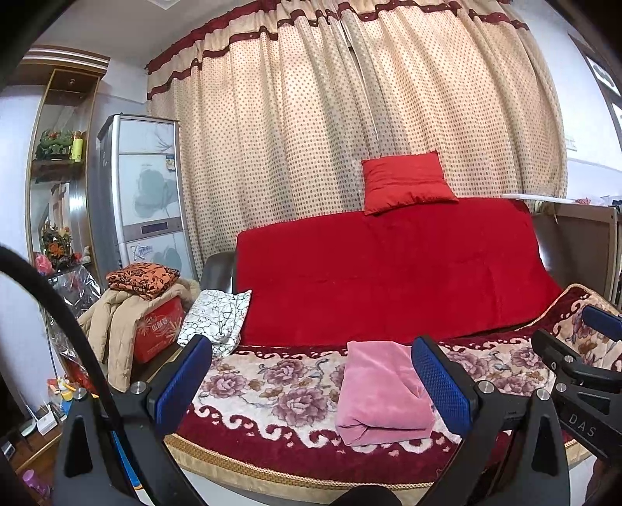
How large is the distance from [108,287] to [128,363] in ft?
1.027

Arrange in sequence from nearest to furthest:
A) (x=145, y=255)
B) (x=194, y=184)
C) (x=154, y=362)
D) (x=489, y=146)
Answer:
(x=154, y=362)
(x=489, y=146)
(x=145, y=255)
(x=194, y=184)

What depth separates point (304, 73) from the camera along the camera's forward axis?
3.273 feet

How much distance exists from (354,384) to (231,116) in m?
1.432

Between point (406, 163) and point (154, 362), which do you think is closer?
point (154, 362)

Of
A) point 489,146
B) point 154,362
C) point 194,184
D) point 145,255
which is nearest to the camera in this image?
point 154,362

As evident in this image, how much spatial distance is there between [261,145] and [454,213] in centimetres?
101.7

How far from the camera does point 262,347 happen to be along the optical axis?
86.8cm

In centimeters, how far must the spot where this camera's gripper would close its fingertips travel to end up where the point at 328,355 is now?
62.6

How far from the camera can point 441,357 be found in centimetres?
8.9

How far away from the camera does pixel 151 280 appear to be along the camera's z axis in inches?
29.57

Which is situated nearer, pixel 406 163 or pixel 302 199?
pixel 406 163

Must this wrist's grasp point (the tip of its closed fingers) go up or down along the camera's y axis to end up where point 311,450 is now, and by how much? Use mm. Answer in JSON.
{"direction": "down", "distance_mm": 330}

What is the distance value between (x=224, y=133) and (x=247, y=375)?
126.7 centimetres

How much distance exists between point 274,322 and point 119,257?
34.90 inches

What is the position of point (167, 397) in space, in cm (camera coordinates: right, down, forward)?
(-5.2, 4.8, 6.6)

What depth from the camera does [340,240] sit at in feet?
3.130

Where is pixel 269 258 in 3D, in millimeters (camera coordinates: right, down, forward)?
(-181, -39, 1047)

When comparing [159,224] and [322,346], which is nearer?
[322,346]

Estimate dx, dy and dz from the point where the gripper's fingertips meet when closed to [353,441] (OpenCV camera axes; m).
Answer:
(0.084, 0.299, 0.231)

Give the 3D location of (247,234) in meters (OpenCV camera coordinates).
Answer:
(-0.314, -0.164, 1.152)

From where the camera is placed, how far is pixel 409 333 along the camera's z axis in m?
0.738

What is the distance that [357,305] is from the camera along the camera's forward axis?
842 mm

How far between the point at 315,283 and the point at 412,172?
67.2 cm

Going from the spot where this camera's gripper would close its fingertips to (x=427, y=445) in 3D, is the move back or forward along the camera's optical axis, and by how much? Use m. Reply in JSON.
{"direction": "forward", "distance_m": 0.180}

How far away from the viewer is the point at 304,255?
3.245 ft

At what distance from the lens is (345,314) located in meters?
0.843
